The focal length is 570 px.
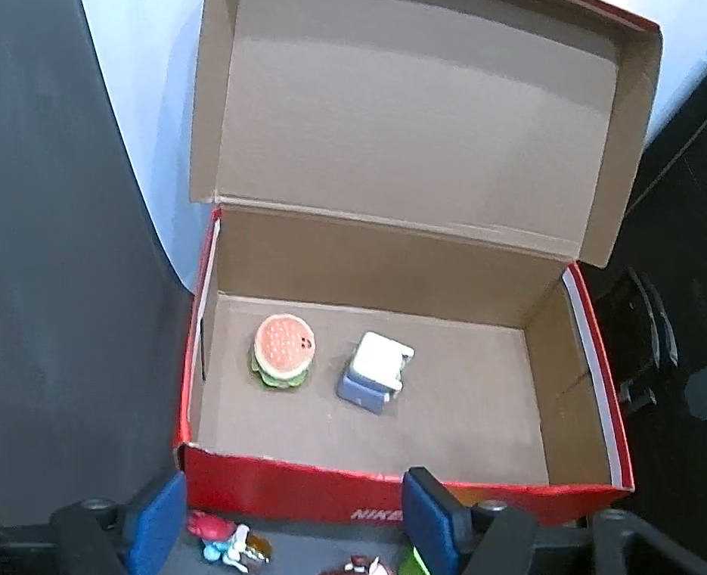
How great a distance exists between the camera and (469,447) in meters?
0.476

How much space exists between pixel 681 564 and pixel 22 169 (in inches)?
11.36

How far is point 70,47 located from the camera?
0.932 feet

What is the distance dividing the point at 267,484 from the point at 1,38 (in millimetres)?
290

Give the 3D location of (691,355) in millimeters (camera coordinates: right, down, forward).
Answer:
(290, 49, 431)

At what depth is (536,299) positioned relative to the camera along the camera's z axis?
0.532m

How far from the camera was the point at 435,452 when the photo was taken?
18.33 inches

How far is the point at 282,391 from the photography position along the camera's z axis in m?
0.467

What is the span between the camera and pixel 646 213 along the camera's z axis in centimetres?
51.9

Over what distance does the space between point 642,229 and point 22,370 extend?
0.534 meters

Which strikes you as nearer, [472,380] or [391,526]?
[391,526]

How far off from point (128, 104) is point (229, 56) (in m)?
0.129

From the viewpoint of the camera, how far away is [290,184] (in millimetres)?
440

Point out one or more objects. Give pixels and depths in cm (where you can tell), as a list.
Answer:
- small blue-and-white cube toy (376, 374): 44.6 cm
- shoe box (401, 492)
- green block (416, 573)
- burger toy (283, 353): 45.4 cm

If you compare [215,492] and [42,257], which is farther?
[215,492]

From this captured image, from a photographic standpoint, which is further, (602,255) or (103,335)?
(602,255)

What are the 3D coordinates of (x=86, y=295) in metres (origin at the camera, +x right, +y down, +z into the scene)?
(-0.155, 0.002, 0.314)

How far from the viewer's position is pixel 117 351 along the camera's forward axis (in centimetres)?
35.4
